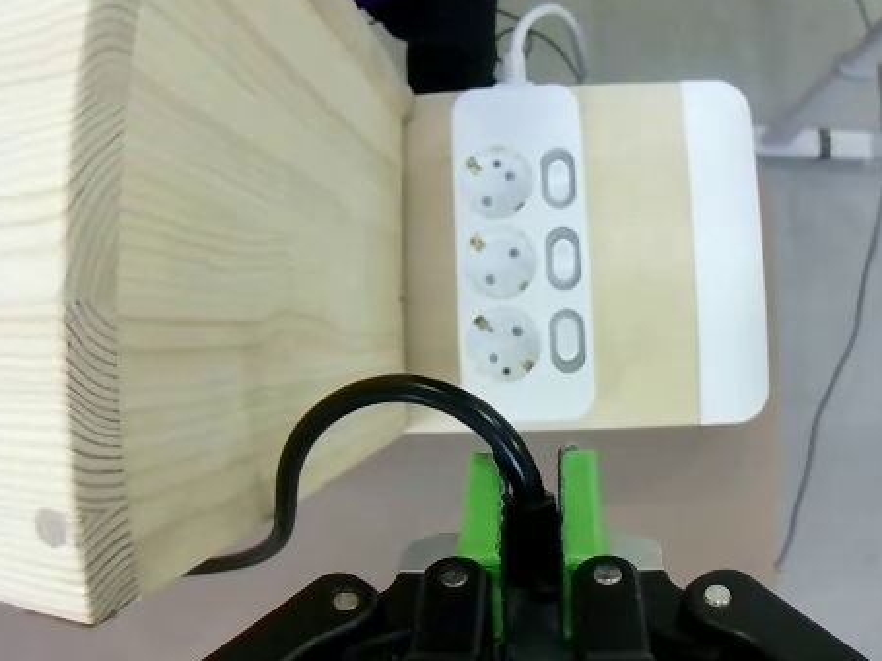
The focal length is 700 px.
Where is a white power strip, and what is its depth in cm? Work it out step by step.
Location: (519, 181)
Endpoints: (513, 85), (530, 421)
Span in pixels = sqrt((530 - 513)**2 + (421 - 85)**2) = 336 px
True span ~ 17.6 cm
Depth = focal length * true span / span in pixels = 700 * 17.6 / 336 = 36.7 cm
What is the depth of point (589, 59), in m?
1.381
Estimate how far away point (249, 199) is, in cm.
19.5
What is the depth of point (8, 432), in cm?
11.1
